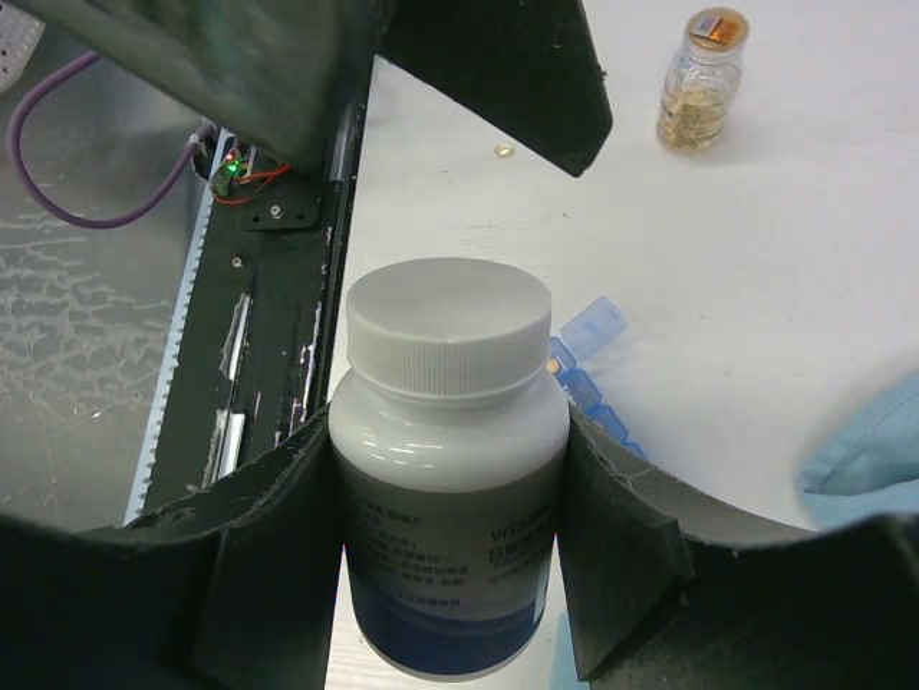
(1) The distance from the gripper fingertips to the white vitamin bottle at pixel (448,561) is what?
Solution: Close to 0.053 meters.
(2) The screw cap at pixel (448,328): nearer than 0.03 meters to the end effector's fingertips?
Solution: no
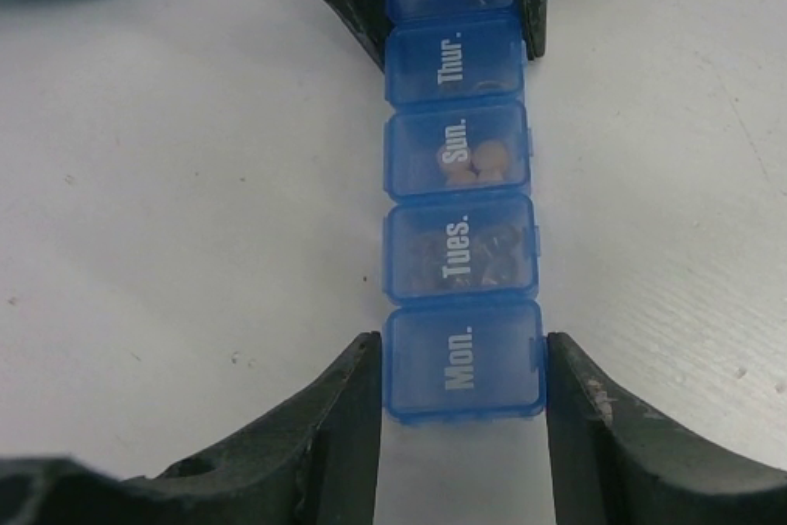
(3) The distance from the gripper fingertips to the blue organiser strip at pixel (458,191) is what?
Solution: Close to 0.042 meters.
